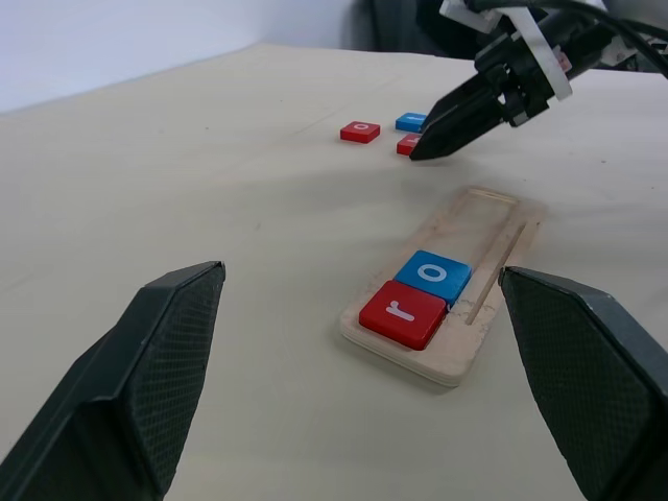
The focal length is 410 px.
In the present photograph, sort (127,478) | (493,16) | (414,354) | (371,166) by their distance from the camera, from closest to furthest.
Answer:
(127,478), (414,354), (493,16), (371,166)

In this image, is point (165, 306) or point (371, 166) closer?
point (165, 306)

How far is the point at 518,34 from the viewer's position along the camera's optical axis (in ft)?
0.86

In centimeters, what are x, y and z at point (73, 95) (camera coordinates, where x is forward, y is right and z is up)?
(57.5, -37.2, 22.5)

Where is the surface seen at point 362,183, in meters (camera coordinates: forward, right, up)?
(0.331, 0.022, 0.057)

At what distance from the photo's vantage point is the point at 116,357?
2.42 inches

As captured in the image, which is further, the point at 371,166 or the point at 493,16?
the point at 371,166

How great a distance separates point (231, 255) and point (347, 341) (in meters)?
0.10

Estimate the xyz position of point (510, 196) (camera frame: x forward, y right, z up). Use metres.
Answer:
(0.291, 0.126, 0.041)

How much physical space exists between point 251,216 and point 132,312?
22.6 cm

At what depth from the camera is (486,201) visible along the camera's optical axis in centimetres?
28.5

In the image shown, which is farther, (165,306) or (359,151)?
(359,151)

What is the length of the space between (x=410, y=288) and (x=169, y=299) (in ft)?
0.45

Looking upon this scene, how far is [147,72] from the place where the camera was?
658 mm

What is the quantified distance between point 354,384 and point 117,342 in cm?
13.4

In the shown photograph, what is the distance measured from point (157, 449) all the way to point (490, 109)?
0.986 feet

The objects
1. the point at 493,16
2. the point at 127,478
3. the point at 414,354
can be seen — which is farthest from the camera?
the point at 493,16

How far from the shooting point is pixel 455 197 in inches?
11.46

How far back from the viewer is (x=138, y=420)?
0.06 metres

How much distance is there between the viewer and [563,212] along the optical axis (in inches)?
11.12

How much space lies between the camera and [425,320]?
6.88 inches

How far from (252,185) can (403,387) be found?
0.21m

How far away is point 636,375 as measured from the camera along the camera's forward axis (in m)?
0.06
